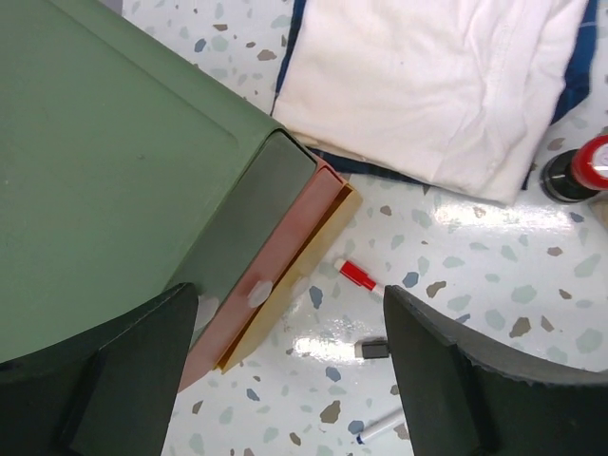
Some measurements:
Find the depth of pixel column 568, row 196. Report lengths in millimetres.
Around 284 millimetres.
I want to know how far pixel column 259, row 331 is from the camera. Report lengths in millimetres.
Around 333 millimetres.
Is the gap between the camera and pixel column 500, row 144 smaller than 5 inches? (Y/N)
N.
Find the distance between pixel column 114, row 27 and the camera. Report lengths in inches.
Around 6 inches.
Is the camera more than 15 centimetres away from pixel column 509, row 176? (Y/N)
Y.
